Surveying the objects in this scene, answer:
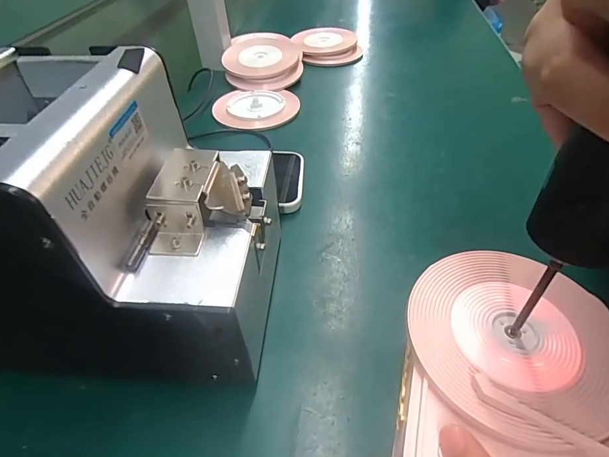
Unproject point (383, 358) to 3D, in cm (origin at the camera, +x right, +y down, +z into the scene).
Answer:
(4.9, 8.0, 23.4)

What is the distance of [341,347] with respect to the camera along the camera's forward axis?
9.47 inches

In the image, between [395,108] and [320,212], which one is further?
[395,108]

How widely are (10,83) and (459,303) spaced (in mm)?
283

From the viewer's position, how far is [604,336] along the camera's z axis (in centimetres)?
18.7

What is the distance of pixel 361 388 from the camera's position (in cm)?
22.3

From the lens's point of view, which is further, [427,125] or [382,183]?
[427,125]

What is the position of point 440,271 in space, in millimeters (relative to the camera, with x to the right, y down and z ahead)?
(78, 24, 217)

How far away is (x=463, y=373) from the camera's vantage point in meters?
0.177

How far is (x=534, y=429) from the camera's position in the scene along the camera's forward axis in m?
0.159

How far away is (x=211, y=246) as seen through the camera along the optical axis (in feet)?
0.634

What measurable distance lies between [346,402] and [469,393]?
0.239 ft

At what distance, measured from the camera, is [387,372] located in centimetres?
22.9

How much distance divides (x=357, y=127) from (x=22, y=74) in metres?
0.300

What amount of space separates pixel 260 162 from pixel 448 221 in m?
0.166

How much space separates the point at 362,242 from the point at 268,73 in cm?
29.0

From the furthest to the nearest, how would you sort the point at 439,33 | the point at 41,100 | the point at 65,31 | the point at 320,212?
the point at 439,33 > the point at 65,31 > the point at 320,212 > the point at 41,100

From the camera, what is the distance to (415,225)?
1.026 ft

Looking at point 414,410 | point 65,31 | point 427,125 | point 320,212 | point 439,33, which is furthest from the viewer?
point 439,33

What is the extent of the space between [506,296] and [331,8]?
144.6 centimetres

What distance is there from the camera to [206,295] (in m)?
0.173

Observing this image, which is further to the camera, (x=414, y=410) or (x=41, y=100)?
(x=41, y=100)

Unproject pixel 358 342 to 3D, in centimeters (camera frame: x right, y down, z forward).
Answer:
(3.5, 7.3, 24.3)
